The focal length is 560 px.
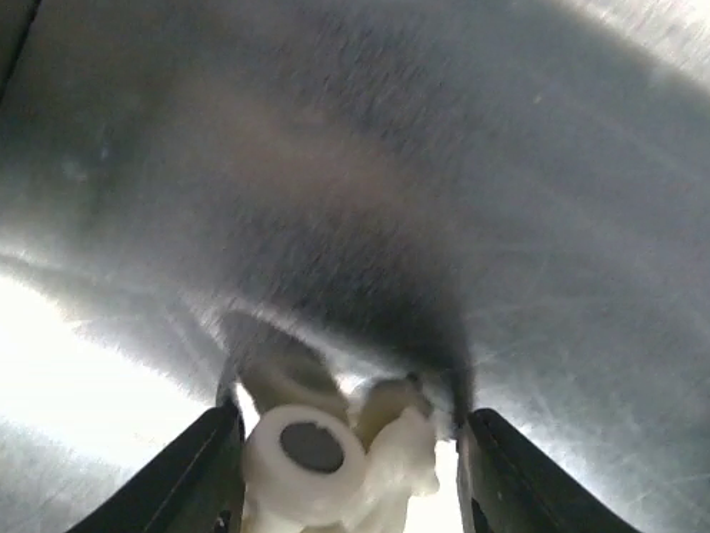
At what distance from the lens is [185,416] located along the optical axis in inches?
3.82

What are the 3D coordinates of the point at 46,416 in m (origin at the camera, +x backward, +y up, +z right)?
(-0.095, -0.026, -0.053)

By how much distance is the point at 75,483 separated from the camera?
0.327 ft

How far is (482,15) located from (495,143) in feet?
0.063

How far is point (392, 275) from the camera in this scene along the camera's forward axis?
0.302ft

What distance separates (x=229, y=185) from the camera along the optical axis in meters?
0.086

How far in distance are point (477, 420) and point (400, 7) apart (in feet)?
0.212

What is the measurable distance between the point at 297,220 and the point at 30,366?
0.168ft

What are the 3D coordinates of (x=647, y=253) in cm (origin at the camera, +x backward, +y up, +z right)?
(-9.4, 0.2, 4.9)

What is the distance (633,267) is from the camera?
95mm

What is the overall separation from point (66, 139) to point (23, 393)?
4.4 cm

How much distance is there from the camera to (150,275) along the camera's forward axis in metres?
0.089

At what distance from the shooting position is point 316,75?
8.2 cm

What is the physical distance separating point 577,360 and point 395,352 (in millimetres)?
32

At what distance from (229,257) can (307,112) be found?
26 millimetres

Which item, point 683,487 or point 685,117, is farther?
point 683,487

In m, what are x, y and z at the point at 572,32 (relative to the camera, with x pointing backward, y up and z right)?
(-0.083, 0.035, 0.033)

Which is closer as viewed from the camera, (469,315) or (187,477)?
(187,477)

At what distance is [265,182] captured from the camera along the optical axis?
0.086m

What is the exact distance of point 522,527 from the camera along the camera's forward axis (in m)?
0.071
